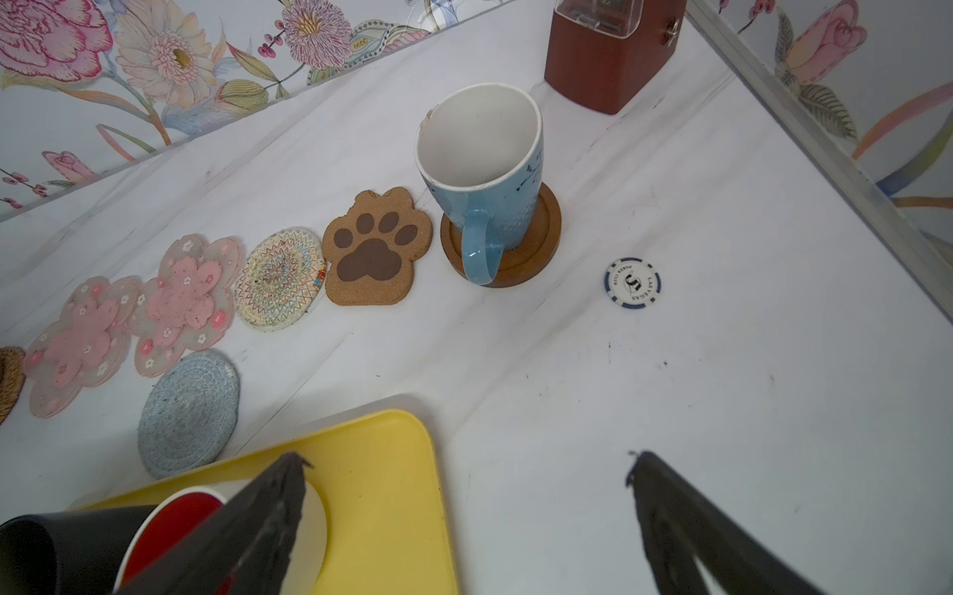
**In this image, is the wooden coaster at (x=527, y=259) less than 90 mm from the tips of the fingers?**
No

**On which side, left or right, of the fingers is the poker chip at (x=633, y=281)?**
Right

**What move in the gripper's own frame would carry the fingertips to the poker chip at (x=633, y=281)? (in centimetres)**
Right 13.6 cm; down 3.1 cm; forward 17.1 cm

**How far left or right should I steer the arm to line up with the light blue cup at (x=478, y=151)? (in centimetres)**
Right 1.4 cm

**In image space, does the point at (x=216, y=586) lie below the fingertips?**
Yes

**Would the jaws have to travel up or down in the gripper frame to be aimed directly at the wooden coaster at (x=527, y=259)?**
Down

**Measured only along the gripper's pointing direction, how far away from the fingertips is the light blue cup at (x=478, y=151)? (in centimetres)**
21.2 cm

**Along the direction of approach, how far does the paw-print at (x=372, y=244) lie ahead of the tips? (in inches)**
9.8 in

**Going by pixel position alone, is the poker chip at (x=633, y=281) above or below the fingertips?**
Above

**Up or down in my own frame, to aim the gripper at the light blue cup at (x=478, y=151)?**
Up

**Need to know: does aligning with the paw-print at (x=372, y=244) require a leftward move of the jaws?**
Yes

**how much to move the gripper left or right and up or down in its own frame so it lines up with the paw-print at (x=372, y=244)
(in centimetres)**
Left 8.7 cm; down 3.2 cm

